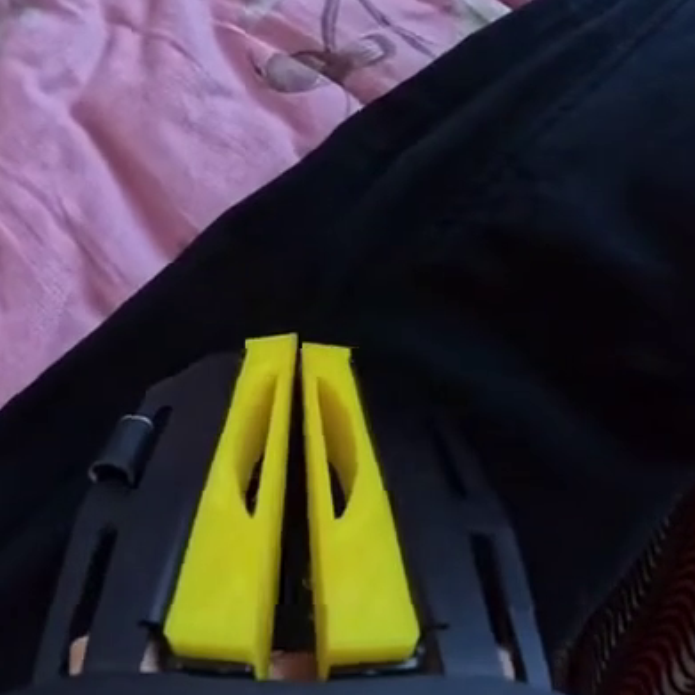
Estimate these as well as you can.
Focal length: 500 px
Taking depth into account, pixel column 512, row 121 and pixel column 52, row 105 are 202 mm apart.
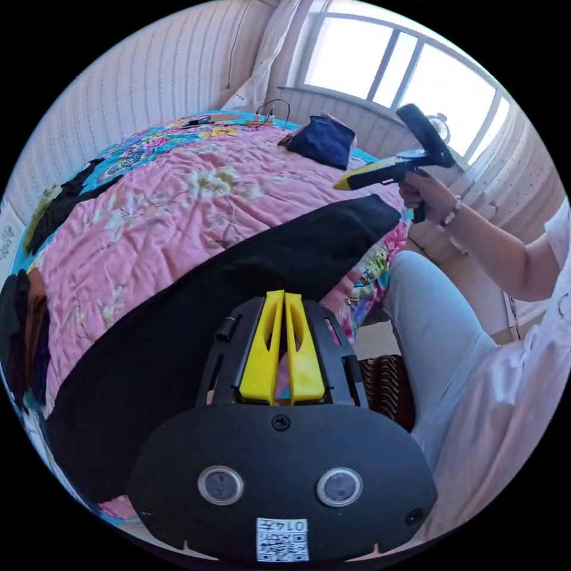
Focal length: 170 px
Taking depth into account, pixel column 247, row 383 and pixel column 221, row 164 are 574 mm apart.
